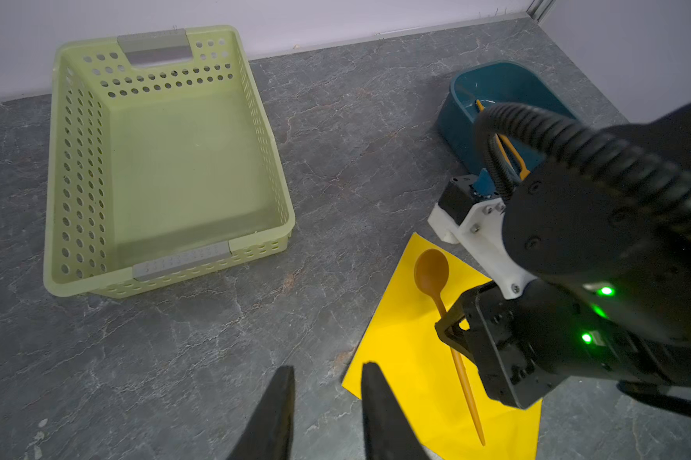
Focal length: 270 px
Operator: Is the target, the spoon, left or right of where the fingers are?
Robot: Right
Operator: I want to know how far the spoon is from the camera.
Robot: 29.6 cm
